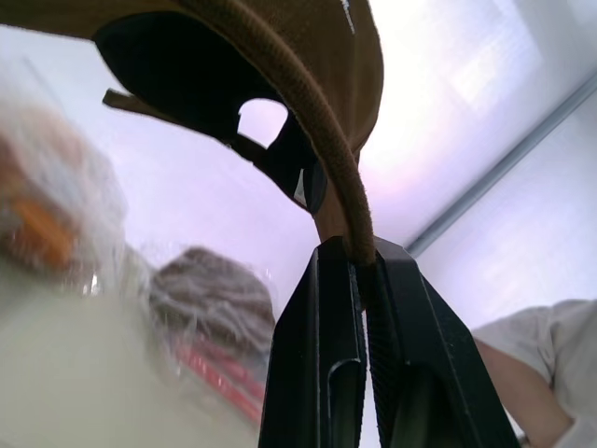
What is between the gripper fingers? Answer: brown fabric item
So is the point at (351, 226) further from the camera than 10cm, would you say? Answer: no
So how far away from us is the point at (299, 81) in this picture? No need to be exact. Answer: about 7cm
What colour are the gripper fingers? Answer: black
Estimate the distance from the camera to the point at (437, 326). No need to be exact. Answer: about 6cm
Tell me how far into the scene the point at (281, 65) sits, measured from the camera. No need to be exact. Answer: about 7cm
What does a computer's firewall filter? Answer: network traffic
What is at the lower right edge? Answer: a person's arm
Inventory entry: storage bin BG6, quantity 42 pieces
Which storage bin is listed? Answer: BG6
